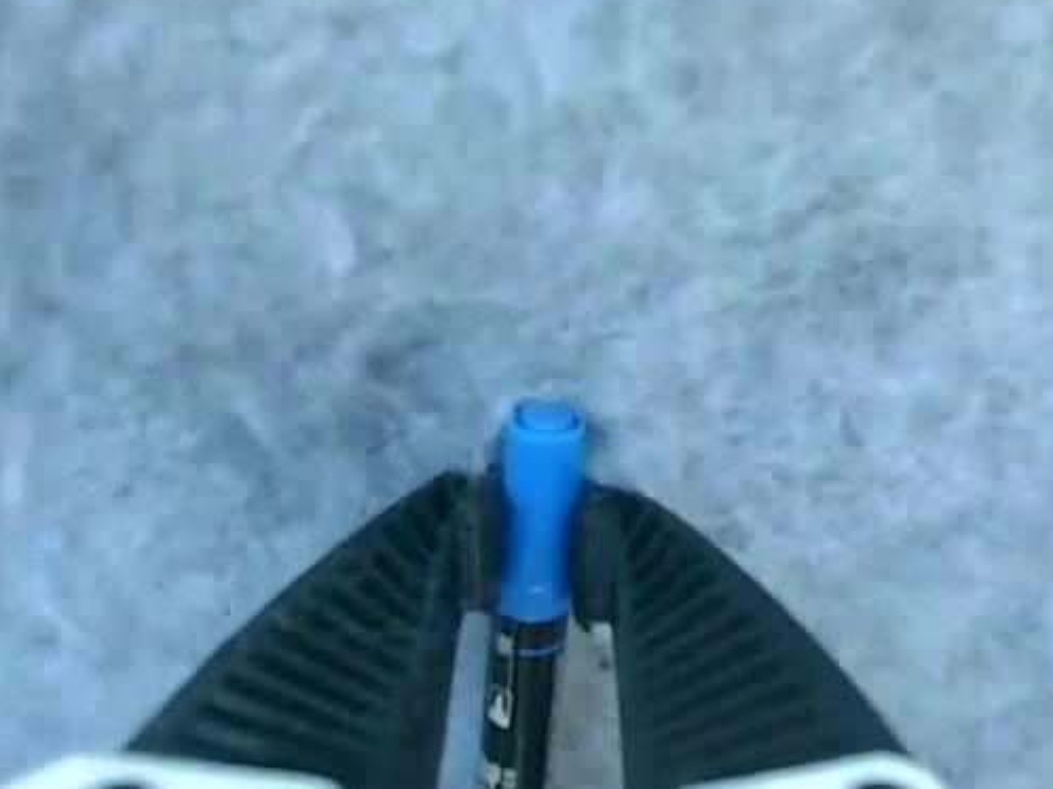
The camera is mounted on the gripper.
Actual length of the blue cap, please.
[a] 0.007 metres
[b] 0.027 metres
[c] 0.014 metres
b
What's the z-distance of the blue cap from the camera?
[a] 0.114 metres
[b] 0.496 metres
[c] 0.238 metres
a
